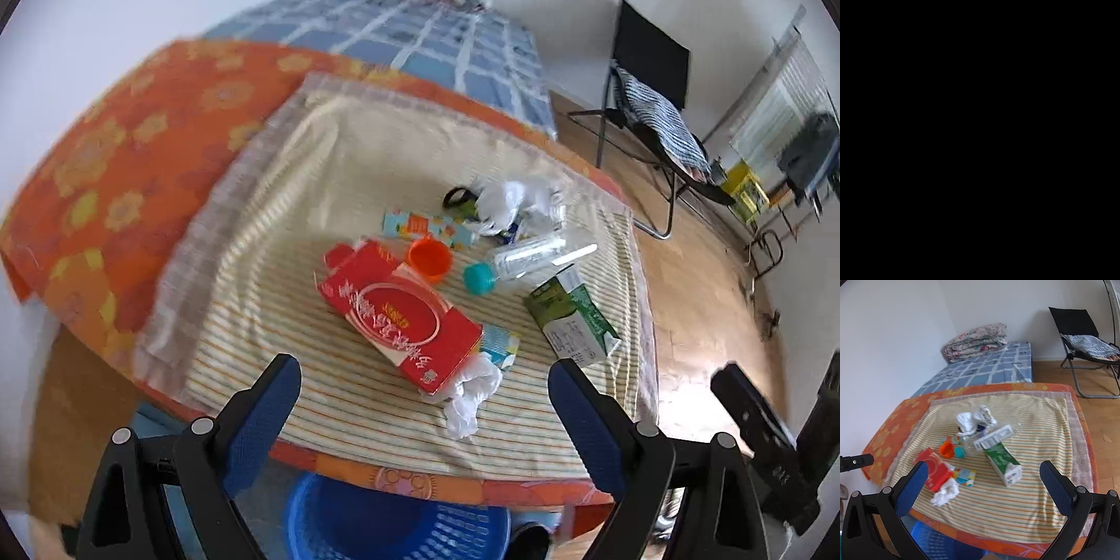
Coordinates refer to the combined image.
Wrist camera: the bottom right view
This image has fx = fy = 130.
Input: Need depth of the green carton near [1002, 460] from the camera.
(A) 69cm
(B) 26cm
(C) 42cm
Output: (B) 26cm
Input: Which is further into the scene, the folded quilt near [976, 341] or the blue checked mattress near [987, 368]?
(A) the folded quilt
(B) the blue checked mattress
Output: (A) the folded quilt
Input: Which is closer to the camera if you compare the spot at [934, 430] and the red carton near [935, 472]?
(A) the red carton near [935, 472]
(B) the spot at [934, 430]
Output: (A) the red carton near [935, 472]
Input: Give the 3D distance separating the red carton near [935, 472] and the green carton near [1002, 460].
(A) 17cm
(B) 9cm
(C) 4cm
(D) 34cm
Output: (A) 17cm
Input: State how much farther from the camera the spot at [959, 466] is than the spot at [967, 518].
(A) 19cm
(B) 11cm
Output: (B) 11cm
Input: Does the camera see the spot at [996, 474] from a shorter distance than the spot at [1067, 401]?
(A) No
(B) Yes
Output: (B) Yes
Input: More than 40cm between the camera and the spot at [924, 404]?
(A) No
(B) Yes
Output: (B) Yes
